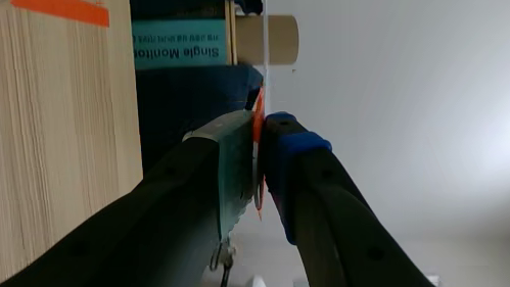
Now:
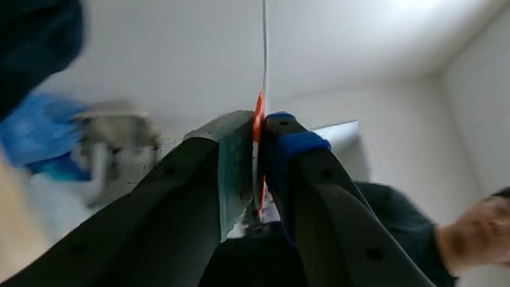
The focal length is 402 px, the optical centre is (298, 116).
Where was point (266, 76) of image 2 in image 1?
hidden
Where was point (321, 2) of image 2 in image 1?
[415, 147]
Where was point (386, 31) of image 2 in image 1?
[479, 183]
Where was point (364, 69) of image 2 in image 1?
[450, 220]
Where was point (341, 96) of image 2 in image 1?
[423, 245]
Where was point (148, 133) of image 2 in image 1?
[224, 250]
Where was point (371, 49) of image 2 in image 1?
[460, 200]
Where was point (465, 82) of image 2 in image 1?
out of view
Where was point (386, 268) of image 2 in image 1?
on the gripper
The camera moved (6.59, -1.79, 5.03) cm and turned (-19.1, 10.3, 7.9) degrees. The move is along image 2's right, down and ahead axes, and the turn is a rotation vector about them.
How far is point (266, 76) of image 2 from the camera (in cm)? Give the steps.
Match in image 1: hidden, so can't triangulate
Depth ≈ 207.1 cm
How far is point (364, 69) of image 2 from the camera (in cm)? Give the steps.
Match in image 1: (450, 220)
Lens distortion: small
With the camera's turn undone = (450, 220) rotated by (19.1, -10.3, -7.9) degrees = (372, 67)
Disparity in x = 372 - 364 = 8 px, too small to triangulate
Depth ≈ 225.0 cm
